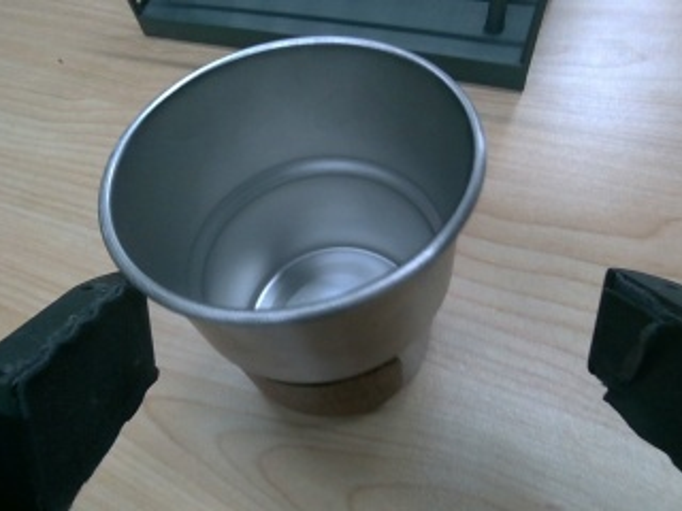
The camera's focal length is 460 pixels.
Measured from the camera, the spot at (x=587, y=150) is 0.193 m away.
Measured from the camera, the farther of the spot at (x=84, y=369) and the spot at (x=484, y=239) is the spot at (x=484, y=239).
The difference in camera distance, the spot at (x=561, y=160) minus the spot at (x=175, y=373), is 0.030 m.
